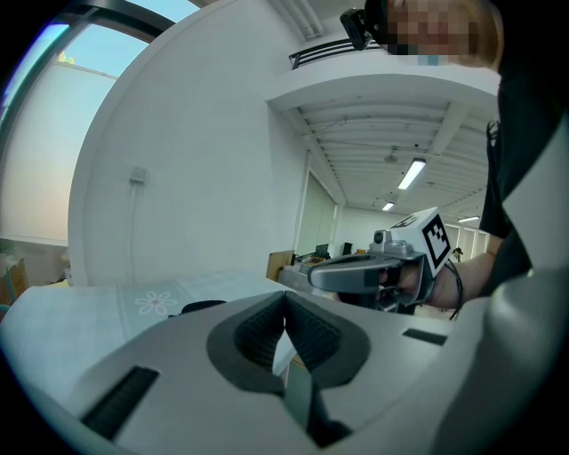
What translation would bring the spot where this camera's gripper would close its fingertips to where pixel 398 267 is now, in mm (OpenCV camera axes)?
(128, -5, 19)

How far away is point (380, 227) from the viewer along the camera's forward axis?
166.93 inches

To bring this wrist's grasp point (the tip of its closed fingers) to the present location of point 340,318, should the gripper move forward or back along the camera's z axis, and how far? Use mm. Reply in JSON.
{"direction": "back", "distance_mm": 50}

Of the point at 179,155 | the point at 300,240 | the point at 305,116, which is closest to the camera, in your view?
the point at 179,155

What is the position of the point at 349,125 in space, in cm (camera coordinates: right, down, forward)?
(91.9, -143.4, 152.7)

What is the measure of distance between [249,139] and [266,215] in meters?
0.762

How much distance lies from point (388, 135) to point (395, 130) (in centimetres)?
15.1

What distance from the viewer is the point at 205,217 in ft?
2.845

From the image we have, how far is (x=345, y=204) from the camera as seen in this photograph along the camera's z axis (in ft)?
15.645

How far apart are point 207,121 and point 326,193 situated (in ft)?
11.321

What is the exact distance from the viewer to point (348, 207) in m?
4.744

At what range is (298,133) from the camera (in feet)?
5.465

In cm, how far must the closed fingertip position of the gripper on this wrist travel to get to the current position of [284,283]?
178.4

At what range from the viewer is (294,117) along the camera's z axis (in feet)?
4.618

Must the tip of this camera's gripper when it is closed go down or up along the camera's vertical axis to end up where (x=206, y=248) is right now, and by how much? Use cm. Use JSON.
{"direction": "down", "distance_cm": 10.6}

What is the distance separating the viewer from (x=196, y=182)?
2.525ft

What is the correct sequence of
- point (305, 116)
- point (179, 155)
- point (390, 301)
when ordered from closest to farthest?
point (390, 301) → point (179, 155) → point (305, 116)

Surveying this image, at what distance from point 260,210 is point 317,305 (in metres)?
1.309

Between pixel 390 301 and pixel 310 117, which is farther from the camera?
pixel 310 117

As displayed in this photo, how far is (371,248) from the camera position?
19.1 centimetres

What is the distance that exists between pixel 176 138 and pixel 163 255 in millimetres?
715

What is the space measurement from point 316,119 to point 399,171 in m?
1.965

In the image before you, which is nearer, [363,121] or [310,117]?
[363,121]

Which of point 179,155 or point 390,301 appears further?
point 179,155

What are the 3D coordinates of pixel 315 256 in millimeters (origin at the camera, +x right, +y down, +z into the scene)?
(835, 816, 3600)

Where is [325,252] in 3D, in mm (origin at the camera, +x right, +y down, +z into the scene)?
(1311, 835, 4153)

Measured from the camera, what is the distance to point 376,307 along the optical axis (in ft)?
0.479
